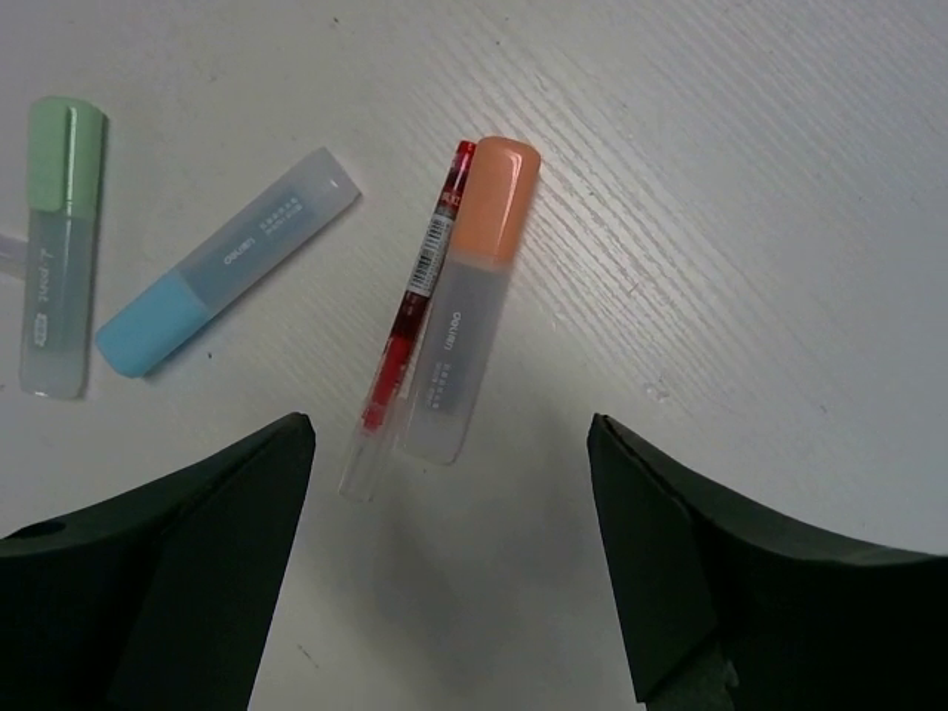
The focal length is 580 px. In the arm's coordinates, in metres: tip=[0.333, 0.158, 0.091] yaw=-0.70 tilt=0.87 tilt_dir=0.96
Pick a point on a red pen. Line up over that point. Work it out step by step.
Red pen: pixel (371, 443)
Going straight down, the gripper lands at: (477, 404)
Error right in the image ≈ -0.042 m
Error up in the image ≈ -0.016 m
Image right, in the arm's axes = (cos(yaw), sin(yaw)) = (cos(-0.70), sin(-0.70)) = (0.765, -0.644)
Image up, in the arm's axes = (-sin(yaw), cos(yaw)) = (0.644, 0.765)
Move = error right × image right + error up × image up = -0.042 × (0.765, -0.644) + (-0.016) × (0.644, 0.765) = (-0.042, 0.015) m
Goal = tip + move = (0.333, 0.158) + (-0.042, 0.015) = (0.291, 0.173) m
Distance to move = √((-0.042)² + 0.015²) = 0.045 m
Lined up to begin with (within 0.02 m)? 0.045 ≥ 0.02, so no
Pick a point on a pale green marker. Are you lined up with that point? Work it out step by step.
Pale green marker: pixel (67, 126)
Going straight down, the gripper lands at: (477, 404)
Error right in the image ≈ -0.157 m
Error up in the image ≈ 0.106 m
Image right, in the arm's axes = (cos(yaw), sin(yaw)) = (cos(-0.70), sin(-0.70)) = (0.765, -0.644)
Image up, in the arm's axes = (-sin(yaw), cos(yaw)) = (0.644, 0.765)
Move = error right × image right + error up × image up = -0.157 × (0.765, -0.644) + 0.106 × (0.644, 0.765) = (-0.052, 0.182) m
Goal = tip + move = (0.333, 0.158) + (-0.052, 0.182) = (0.281, 0.340) m
Distance to move = √((-0.052)² + 0.182²) = 0.189 m
Lined up (within 0.02 m)? 0.189 ≥ 0.02, so no
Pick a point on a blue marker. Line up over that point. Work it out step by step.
Blue marker: pixel (307, 199)
Going straight down, the gripper lands at: (477, 404)
Error right in the image ≈ -0.062 m
Error up in the image ≈ 0.076 m
Image right, in the arm's axes = (cos(yaw), sin(yaw)) = (cos(-0.70), sin(-0.70)) = (0.765, -0.644)
Image up, in the arm's axes = (-sin(yaw), cos(yaw)) = (0.644, 0.765)
Move = error right × image right + error up × image up = -0.062 × (0.765, -0.644) + 0.076 × (0.644, 0.765) = (0.002, 0.098) m
Goal = tip + move = (0.333, 0.158) + (0.002, 0.098) = (0.335, 0.256) m
Distance to move = √(0.002² + 0.098²) = 0.098 m
Lined up to begin with (within 0.02 m)? 0.098 ≥ 0.02, so no
